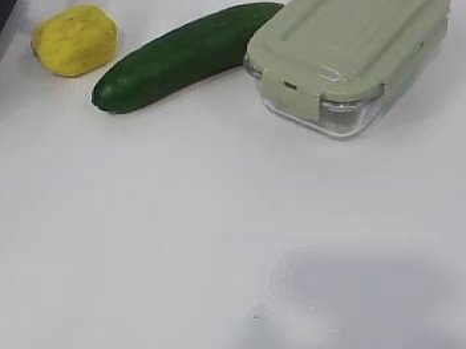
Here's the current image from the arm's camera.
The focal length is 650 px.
Tell me the distance from the viewpoint to the lunch box.
about 433 mm
Next: overall length of the lemon.
about 69 mm
Range to the cucumber?
about 489 mm
